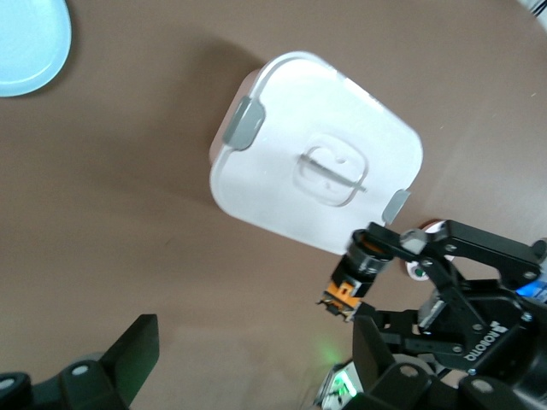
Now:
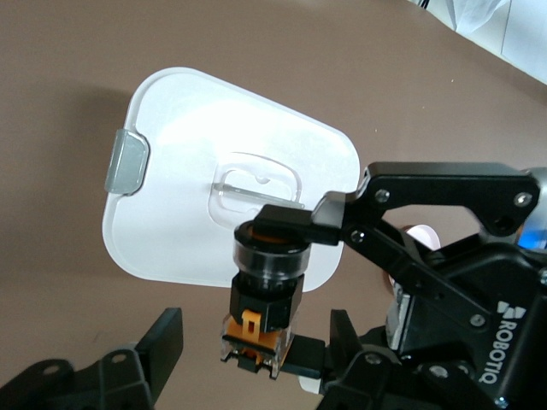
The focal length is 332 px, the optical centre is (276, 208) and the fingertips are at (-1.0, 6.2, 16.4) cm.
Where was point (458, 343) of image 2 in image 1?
[461, 335]
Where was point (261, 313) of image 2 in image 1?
[354, 286]
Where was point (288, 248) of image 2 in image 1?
[381, 256]
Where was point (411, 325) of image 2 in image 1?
[437, 318]
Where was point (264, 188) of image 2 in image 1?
[338, 167]
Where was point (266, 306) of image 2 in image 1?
[357, 283]
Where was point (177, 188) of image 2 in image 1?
[274, 152]
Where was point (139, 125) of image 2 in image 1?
[263, 96]
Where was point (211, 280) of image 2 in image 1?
[278, 229]
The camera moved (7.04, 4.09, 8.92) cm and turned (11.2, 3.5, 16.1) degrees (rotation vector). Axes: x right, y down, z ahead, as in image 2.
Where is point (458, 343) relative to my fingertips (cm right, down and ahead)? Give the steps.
Same point in image 1: (461, 335)
Lens distortion: small, but the parallax is too slight for a reliable depth
Depth ≈ 14.8 cm
Right of the camera = (x - centre x) * depth / focal length = (458 - 276) * 14.8 / 332 = 8.1 cm
Down from the camera = (y - centre y) * depth / focal length = (343 - 208) * 14.8 / 332 = 6.0 cm
From the fingertips = (right, down, depth) - fingertips = (8.1, 6.0, 14.8) - (-1.0, 6.2, 16.4) = (9.1, -0.2, -1.6) cm
Is that point where the fingertips would close? no
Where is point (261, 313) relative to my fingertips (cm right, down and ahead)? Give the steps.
Same point in image 1: (354, 286)
Lens distortion: small
Without the rotation = (354, 286) rotated by (-11.2, -3.5, -16.1) degrees = (366, 332)
Disparity in x = 366 - 261 = 105 px
Pixels from centre = 366 - 276 = 90 px
Depth = (focal length * move right - pixels from centre * move ahead) / disparity = (332 * 7.04 - 90 * 8.92) / 105 = (2337.28 - 802.8) / 105 = 1534.48 / 105 = 14.6 cm
Right of the camera = (x - centre x) * depth / focal length = (261 - 276) * 14.6 / 332 = -0.7 cm
Down from the camera = (y - centre y) * depth / focal length = (313 - 208) * 14.6 / 332 = 4.6 cm
From the fingertips = (right, down, depth) - fingertips = (-0.7, 4.6, 14.6) - (-1.0, 6.2, 16.4) = (0.3, -1.6, -1.8) cm
Is that point where the fingertips would close? maybe
